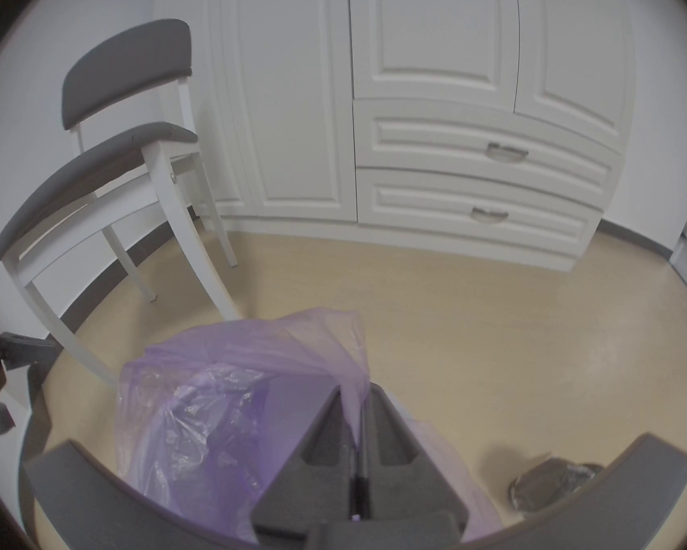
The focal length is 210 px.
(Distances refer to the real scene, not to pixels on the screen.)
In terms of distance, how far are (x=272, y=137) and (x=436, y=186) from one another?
0.505 m

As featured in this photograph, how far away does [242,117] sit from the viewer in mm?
530

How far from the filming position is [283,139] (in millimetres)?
552

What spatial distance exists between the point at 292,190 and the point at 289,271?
271 millimetres

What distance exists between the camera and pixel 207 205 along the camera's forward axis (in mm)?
531

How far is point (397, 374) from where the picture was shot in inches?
14.55

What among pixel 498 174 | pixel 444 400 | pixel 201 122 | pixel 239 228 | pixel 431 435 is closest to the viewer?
pixel 431 435

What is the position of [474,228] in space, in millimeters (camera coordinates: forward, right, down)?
(553, 392, -140)

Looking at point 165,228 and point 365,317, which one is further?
point 165,228

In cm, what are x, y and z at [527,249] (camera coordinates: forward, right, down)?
(53.0, 59.1, -8.3)

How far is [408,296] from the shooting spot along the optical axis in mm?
521

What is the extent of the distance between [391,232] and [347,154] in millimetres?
277

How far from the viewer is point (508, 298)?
47.5cm

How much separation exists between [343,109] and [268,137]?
0.252 metres

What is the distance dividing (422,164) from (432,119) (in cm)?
11.7

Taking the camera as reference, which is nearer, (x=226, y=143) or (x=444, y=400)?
(x=444, y=400)

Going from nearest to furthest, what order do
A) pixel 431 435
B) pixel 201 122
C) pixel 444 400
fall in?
1. pixel 431 435
2. pixel 444 400
3. pixel 201 122

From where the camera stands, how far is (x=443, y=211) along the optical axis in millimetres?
555

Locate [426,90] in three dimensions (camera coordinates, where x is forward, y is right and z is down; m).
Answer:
(0.367, 0.188, -0.430)

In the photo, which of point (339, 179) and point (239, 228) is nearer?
point (339, 179)

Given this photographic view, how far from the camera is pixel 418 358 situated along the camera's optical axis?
0.389 m

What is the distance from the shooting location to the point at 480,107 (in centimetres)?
34.8

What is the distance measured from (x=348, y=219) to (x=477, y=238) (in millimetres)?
418
